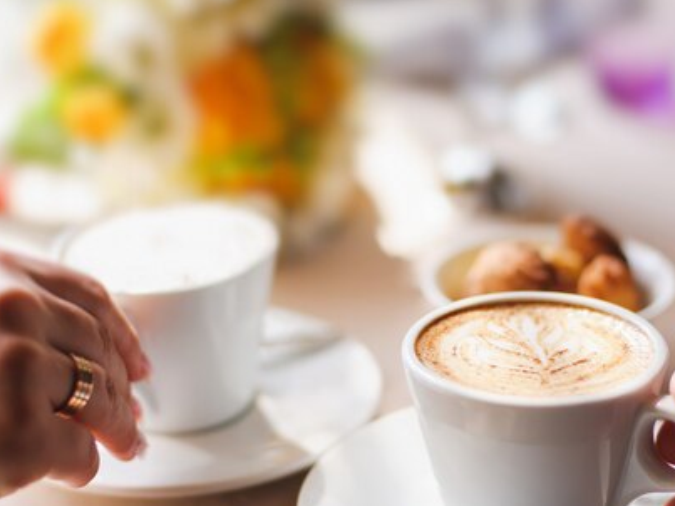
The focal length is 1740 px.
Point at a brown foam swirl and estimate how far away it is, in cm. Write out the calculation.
Pixel: (535, 349)
Edges: (416, 345), (652, 352)
Apparent span = √((652 − 416)² + (352 − 345)²) = 236 px
True span ≈ 8.6 cm
Distance from the camera = focal length × true span / apparent span = 1740 × 8.6 / 236 = 63.4 cm
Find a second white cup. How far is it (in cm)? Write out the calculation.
Pixel: (188, 304)
Edges: (164, 208), (216, 424)
Apparent span = √((216 − 164)² + (424 − 208)²) = 222 px
True span ≈ 9.1 cm
Distance from the camera = focal length × true span / apparent span = 1740 × 9.1 / 222 = 71.3 cm
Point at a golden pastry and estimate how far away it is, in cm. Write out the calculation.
Pixel: (508, 270)
Edges: (468, 273), (550, 268)
Apparent span = √((550 − 468)² + (273 − 268)²) = 82 px
True span ≈ 3.5 cm
Distance from the camera = focal length × true span / apparent span = 1740 × 3.5 / 82 = 74.3 cm
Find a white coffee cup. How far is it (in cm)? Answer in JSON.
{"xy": [546, 449], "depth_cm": 59.5}
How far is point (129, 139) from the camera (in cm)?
89.0
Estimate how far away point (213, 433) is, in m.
0.713
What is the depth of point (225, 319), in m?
0.705
